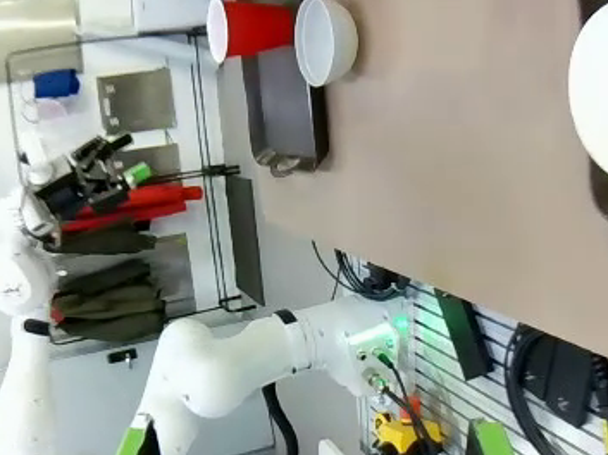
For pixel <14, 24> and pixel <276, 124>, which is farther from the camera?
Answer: pixel <14, 24>
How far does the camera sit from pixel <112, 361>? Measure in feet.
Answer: 14.5
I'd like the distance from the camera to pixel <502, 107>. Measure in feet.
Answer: 1.7
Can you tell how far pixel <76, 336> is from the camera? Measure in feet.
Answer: 13.8
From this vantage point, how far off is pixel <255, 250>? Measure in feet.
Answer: 13.7
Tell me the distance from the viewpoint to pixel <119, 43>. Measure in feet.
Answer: 13.3
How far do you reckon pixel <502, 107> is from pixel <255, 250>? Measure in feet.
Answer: 12.1
